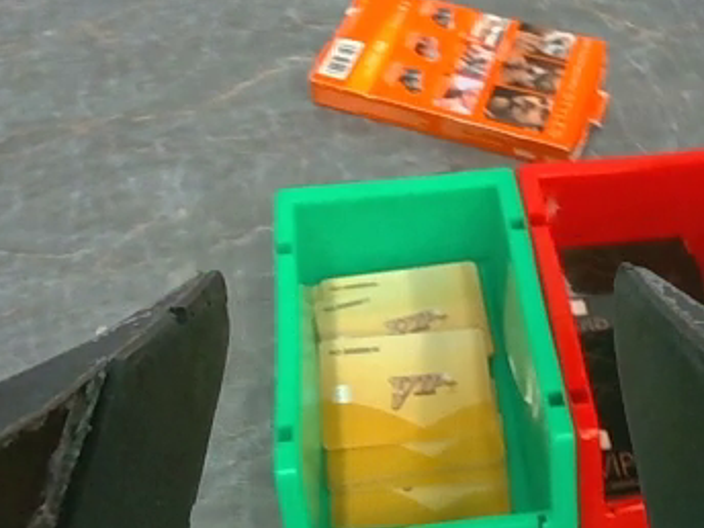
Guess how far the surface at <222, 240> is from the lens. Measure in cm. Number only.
48
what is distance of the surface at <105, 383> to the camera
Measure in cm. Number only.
10
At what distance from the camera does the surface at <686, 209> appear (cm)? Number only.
42
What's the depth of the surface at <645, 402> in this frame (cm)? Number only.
13
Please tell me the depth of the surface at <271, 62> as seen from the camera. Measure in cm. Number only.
56
